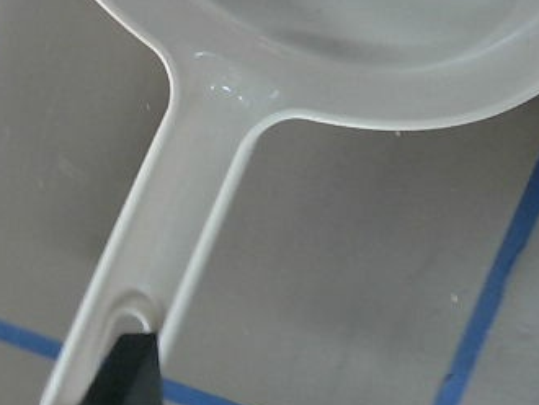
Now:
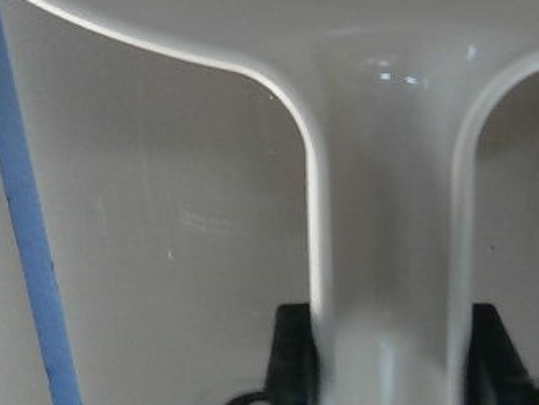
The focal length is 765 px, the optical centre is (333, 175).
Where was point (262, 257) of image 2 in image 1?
[102, 207]
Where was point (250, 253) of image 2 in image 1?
[95, 202]
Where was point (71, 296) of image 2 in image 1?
out of view
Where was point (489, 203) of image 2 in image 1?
[261, 225]
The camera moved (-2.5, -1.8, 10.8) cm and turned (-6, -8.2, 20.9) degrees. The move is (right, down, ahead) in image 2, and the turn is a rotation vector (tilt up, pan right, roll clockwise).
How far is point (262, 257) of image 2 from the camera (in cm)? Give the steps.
In image 1: (102, 207)
Lens distortion: small
Without the rotation = (102, 207) rotated by (6, 8.2, -20.9) degrees = (227, 187)
Parallax in y = 187 - 257 = -70 px
Pixels from centre = 187 - 175 = 12 px
Depth = (focal length · move down - pixels from centre · move ahead) / parallax = (765 · (-1.8) - 12 · 10.8) / (-70) = (-1377 - 129.6) / (-70) = -1506.6 / (-70) = 21.5 cm
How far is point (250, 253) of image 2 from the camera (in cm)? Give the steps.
In image 1: (95, 202)
Lens distortion: small
Without the rotation = (95, 202) rotated by (6, 8.2, -20.9) degrees = (219, 185)
Parallax in y = 185 - 253 = -68 px
Pixels from centre = 185 - 175 = 10 px
Depth = (focal length · move down - pixels from centre · move ahead) / parallax = (765 · (-1.8) - 10 · 10.8) / (-68) = (-1377 - 108) / (-68) = -1485 / (-68) = 21.8 cm
